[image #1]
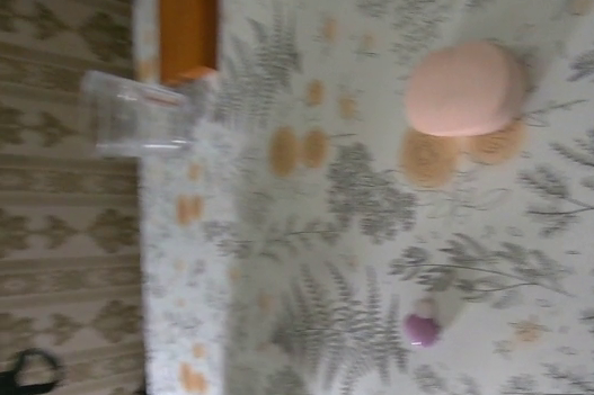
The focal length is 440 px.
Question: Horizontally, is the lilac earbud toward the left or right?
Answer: right

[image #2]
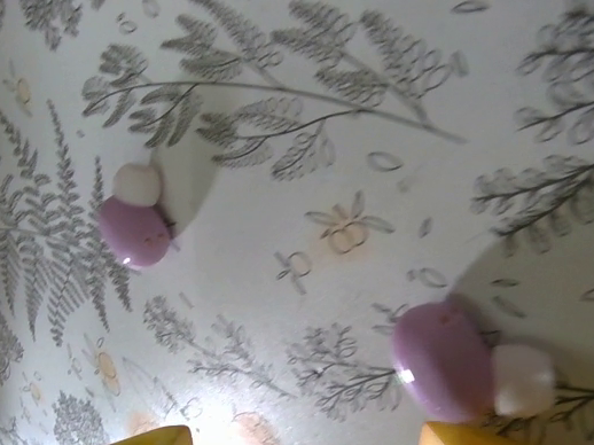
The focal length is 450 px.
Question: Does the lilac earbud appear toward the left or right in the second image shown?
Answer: left

